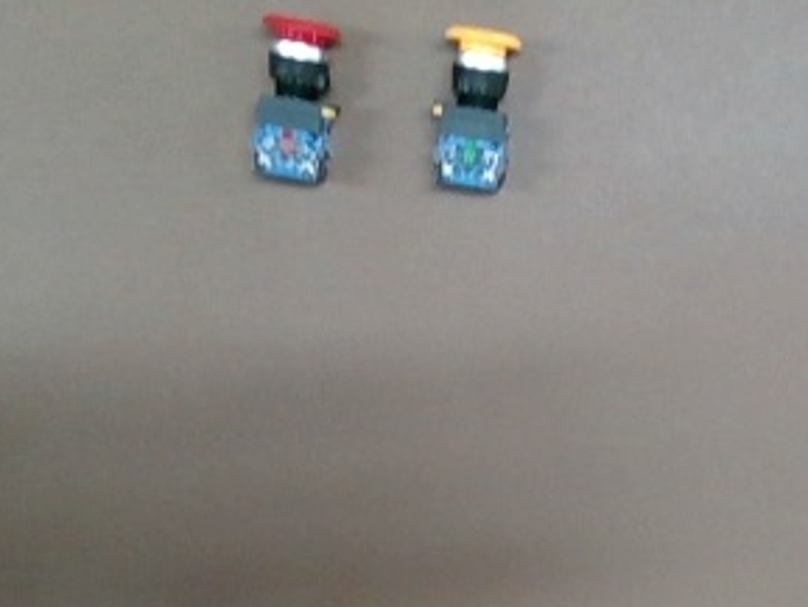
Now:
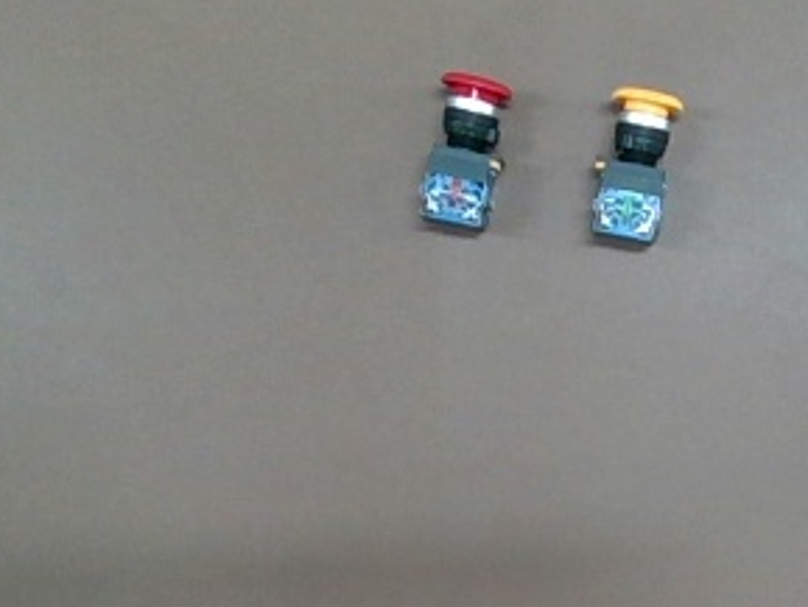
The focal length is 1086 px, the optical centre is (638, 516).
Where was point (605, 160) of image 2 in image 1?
[443, 104]
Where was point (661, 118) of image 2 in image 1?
[498, 58]
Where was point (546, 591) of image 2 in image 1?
[417, 541]
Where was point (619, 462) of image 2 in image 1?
[481, 411]
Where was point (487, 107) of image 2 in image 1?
[314, 52]
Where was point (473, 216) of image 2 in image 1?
[309, 170]
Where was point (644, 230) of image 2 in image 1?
[488, 178]
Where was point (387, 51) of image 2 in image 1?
out of view
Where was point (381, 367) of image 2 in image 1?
[230, 326]
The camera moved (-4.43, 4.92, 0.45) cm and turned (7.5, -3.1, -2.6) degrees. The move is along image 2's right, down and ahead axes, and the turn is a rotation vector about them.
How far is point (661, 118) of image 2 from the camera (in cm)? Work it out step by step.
Match in image 1: (498, 58)
Lens distortion: small
Corrected for the turn = (498, 58) rotated by (-7.5, 3.1, 2.6) degrees = (579, 215)
Parallax in y = 215 - 118 = 97 px
Pixels from centre = 215 - 516 = -301 px
Depth = (focal length × move down - pixels from centre × move ahead) / parallax = (1086 × 4.92 - (-301) × 0.45) / 97 = (5343.12 - (-135.45)) / 97 = 5478.57 / 97 = 56.5 cm
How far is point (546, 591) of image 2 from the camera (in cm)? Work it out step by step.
Match in image 1: (417, 541)
Lens distortion: small
Corrected for the turn = (417, 541) rotated by (-7.5, 3.1, 2.6) degrees = (471, 675)
Parallax in y = 675 - 591 = 84 px
Pixels from centre = 675 - 516 = 159 px
Depth = (focal length × move down - pixels from centre × move ahead) / parallax = (1086 × 4.92 - 159 × 0.45) / 84 = (5343.12 - 71.55) / 84 = 5271.57 / 84 = 62.8 cm
